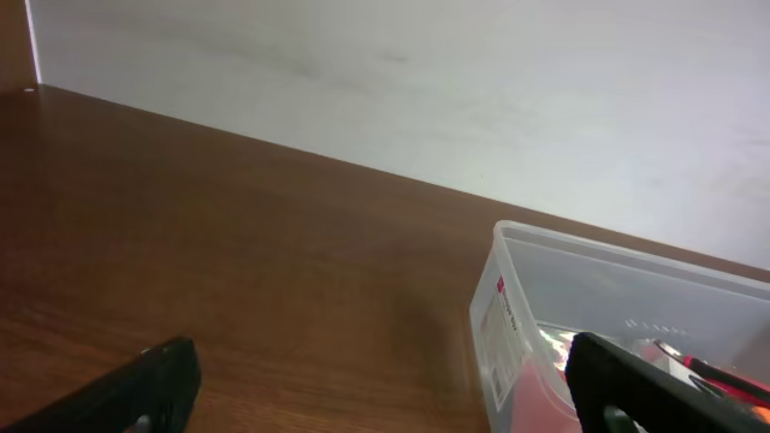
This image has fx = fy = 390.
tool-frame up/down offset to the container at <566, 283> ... 14.7 cm down
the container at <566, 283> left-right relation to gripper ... right
